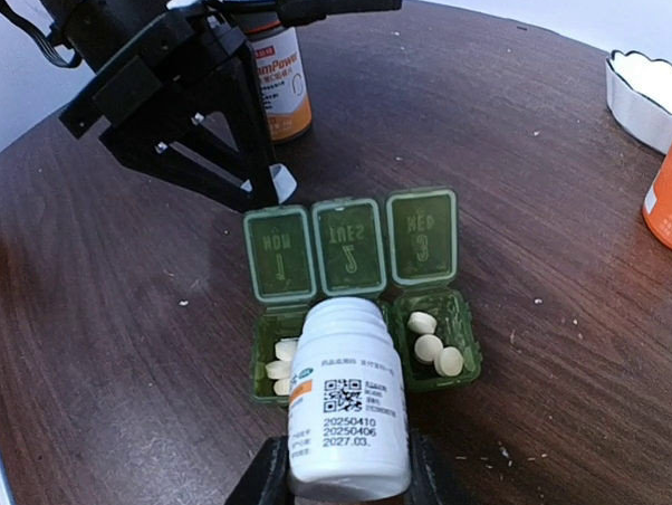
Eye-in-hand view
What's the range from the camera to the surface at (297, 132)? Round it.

About 27 centimeters.

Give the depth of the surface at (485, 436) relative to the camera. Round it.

About 13 centimeters.

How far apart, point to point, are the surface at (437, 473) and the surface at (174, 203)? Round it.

About 24 centimeters.

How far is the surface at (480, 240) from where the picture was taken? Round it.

About 19 centimeters.

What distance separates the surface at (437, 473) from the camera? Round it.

About 7 centimeters.

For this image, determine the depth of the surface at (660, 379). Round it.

About 13 centimeters.

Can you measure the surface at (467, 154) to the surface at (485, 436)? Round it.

About 18 centimeters.

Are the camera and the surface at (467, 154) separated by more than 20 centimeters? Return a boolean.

True

